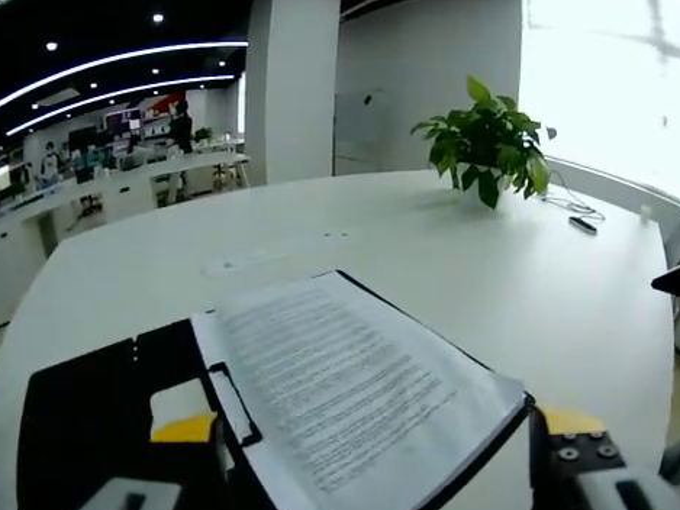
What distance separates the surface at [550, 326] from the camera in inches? That's 12.2 in.
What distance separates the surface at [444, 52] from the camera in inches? That's 91.9 in.
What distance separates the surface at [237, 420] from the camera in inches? That's 8.0 in.
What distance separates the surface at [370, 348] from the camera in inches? That's 10.9 in.
